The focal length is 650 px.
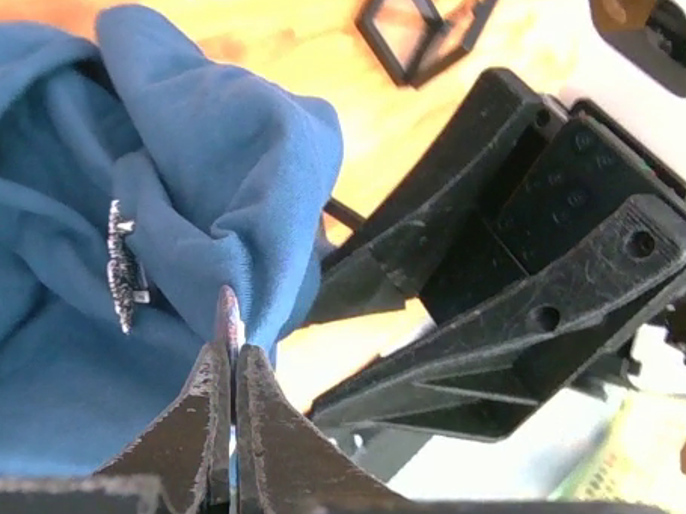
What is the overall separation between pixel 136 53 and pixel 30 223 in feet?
0.295

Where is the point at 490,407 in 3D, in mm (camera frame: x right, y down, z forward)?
(52, 55, 244)

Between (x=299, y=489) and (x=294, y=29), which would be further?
(x=294, y=29)

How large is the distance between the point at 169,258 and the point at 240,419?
0.286ft

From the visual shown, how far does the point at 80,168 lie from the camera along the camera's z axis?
0.266 meters

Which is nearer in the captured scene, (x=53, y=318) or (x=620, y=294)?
(x=620, y=294)

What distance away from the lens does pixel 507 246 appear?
243 millimetres

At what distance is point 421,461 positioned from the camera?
24.33 inches

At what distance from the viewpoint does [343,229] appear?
1.636ft

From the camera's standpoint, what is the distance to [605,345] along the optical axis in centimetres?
21.0

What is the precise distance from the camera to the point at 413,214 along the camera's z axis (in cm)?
23.0

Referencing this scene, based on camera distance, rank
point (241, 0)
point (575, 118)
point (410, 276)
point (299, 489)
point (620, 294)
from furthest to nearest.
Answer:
point (241, 0) → point (410, 276) → point (575, 118) → point (620, 294) → point (299, 489)

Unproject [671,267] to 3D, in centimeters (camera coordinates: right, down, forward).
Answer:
(8.6, 0.3, 18.8)

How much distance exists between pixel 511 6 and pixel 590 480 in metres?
0.585

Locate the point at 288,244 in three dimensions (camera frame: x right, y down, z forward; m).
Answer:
(-0.015, -0.003, 0.171)

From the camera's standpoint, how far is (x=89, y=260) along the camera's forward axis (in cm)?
26.3

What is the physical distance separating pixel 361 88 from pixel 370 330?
190 millimetres

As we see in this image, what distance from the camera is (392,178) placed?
0.538 metres

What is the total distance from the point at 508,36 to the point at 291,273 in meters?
0.536

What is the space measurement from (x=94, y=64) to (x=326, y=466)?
24.5 cm

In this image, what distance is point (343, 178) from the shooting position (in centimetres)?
49.4

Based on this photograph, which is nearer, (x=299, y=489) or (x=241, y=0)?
(x=299, y=489)

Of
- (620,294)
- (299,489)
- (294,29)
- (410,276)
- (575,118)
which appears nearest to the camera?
(299,489)
